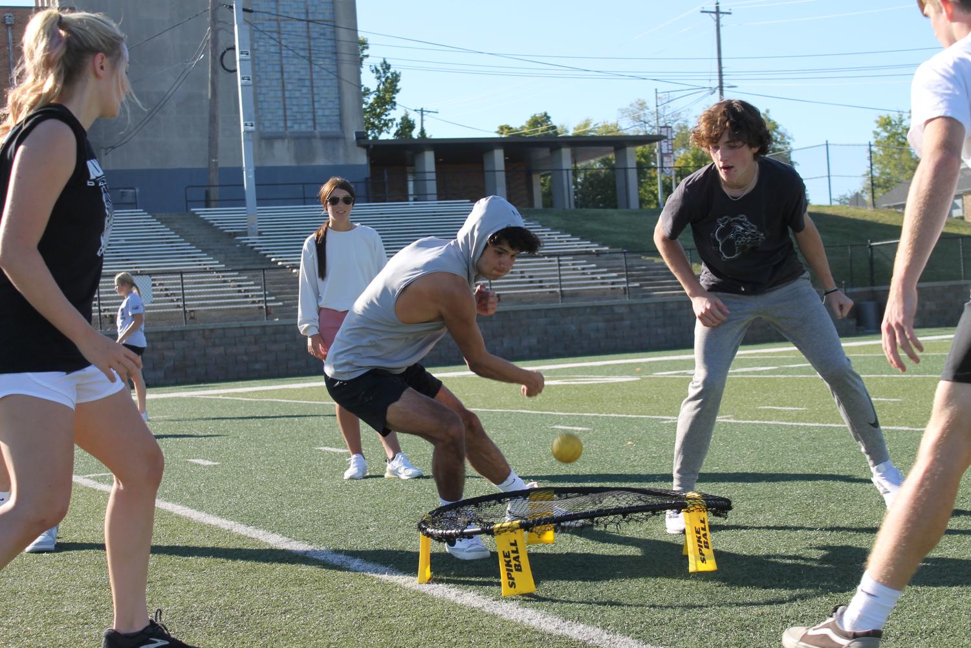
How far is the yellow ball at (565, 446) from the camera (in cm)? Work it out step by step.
Opposite edges: (551, 448), (583, 448)
Actual span ≈ 18.8 cm
Span in pixels = 583 - 551 = 32 px
Focal length ≈ 1030 px
Distance from the camera = focal length · actual span / span in pixels = 1030 · 18.8 / 32 = 605.1 cm
